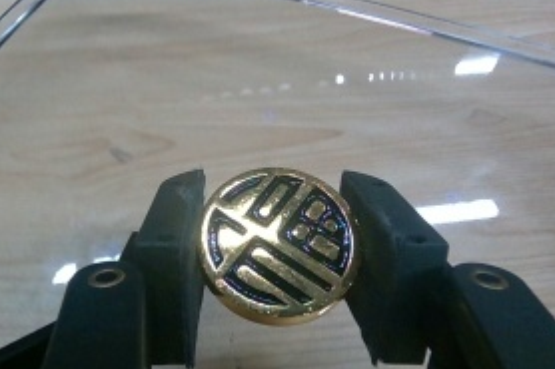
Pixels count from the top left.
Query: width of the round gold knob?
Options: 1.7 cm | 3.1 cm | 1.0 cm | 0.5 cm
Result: 3.1 cm
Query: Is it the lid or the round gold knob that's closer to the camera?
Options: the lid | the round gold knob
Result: the round gold knob
